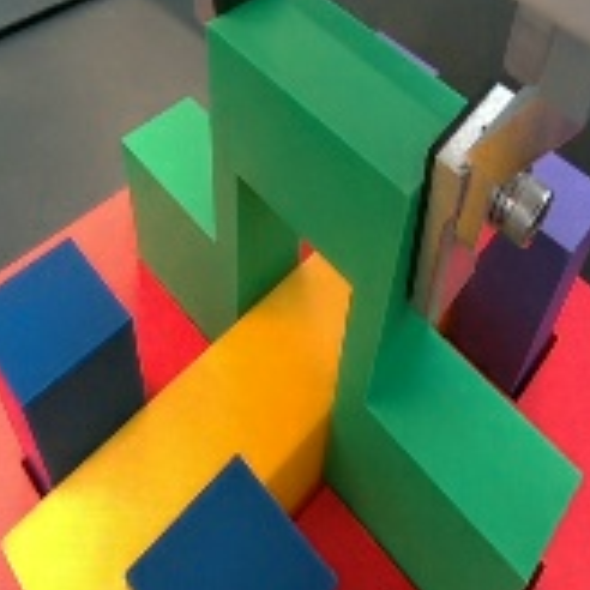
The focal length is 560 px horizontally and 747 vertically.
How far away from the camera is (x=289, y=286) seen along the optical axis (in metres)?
0.181

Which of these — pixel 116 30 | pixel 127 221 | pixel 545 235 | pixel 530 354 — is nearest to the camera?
pixel 545 235

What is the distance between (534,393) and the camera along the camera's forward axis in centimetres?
20.2

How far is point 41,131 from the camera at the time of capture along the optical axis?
1.138 feet

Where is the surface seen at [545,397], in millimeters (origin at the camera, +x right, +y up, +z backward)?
(91, -28, -201)

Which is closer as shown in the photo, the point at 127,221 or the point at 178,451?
the point at 178,451

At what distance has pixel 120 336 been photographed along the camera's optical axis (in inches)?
5.47

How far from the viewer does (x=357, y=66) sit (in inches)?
4.84

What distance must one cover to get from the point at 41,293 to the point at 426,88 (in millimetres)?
100

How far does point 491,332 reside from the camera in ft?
0.646

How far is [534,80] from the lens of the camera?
0.308 ft

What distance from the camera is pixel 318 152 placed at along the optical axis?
0.381ft

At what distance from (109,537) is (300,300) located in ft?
0.251

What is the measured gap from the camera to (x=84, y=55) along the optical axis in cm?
39.2

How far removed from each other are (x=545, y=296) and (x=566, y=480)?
5.4 cm

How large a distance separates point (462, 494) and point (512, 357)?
75 mm

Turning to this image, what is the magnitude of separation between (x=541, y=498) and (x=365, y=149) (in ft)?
0.253

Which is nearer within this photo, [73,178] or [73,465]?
[73,465]

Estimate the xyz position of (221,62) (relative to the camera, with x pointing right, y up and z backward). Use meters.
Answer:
(-0.017, 0.040, -0.129)

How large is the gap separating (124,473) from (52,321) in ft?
0.110

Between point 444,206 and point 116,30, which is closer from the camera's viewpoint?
point 444,206

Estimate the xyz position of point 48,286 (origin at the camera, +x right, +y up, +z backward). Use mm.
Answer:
(-62, 2, -143)

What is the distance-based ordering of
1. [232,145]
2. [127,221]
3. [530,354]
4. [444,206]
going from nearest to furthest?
[444,206], [232,145], [530,354], [127,221]
